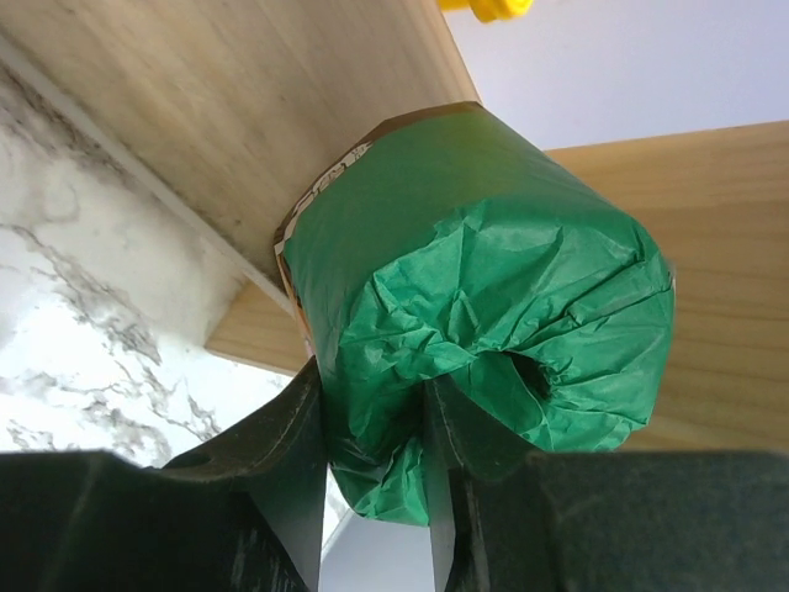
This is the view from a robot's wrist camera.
**Left or right: which way must the jaws travel to line up with the marble?
1) right 2) left**
2

**Does the green bag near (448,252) sit on the left-hand side of the gripper in this picture?
1) No 2) Yes**
1

**Along the gripper's pointing direction, how far is the fingertip plane from the marble?
1) 10cm 2) 22cm 3) 32cm 4) 15cm**
4

**Guess how far the green bag is from the lens.
1) 3cm 2) 2cm 3) 6cm 4) 11cm**
4

